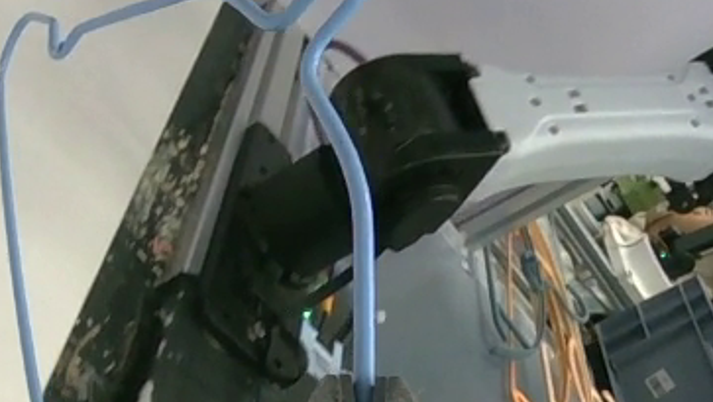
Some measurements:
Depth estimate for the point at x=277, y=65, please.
approximately 68.6cm
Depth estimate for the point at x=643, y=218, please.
approximately 153.6cm
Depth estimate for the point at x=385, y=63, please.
approximately 45.0cm
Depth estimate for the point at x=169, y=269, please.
approximately 43.7cm
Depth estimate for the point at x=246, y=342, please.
approximately 43.1cm
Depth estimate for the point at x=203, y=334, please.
approximately 41.5cm
